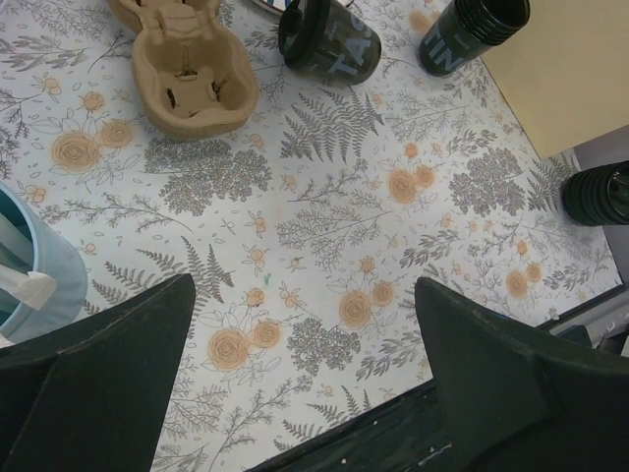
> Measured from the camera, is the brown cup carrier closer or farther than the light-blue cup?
farther
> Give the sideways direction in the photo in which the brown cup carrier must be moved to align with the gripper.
right
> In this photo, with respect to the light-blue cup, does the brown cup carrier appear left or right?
right
